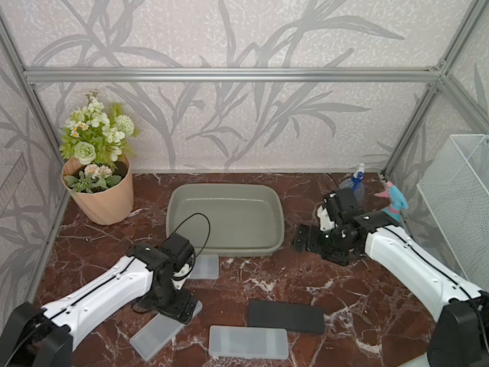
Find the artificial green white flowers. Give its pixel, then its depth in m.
(95, 138), 0.919 m
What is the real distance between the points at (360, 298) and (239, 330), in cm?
35.3
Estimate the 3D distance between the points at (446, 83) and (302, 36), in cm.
42.4
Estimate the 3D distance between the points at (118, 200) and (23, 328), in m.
0.553
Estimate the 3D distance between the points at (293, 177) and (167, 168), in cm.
46.9
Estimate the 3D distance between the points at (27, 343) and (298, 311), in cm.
65.4
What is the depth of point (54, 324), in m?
0.442
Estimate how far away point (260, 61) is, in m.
0.963
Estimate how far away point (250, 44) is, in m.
0.922
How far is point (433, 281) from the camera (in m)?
0.490
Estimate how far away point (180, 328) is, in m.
0.863
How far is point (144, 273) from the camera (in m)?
0.571
